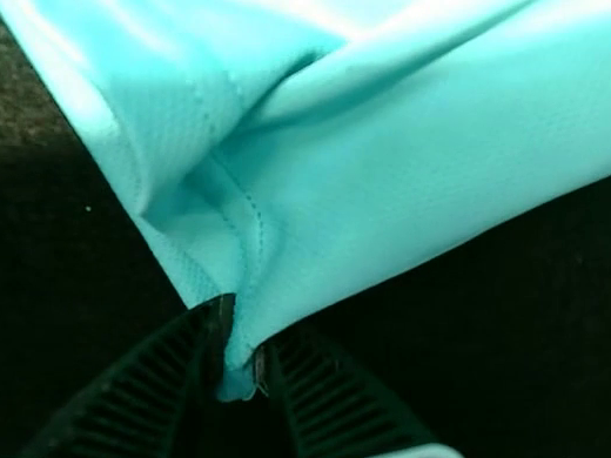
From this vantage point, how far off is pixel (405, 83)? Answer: The depth is 12.1 cm.
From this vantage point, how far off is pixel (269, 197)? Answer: The depth is 12.4 cm.
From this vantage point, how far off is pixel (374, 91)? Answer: The depth is 12.0 cm.
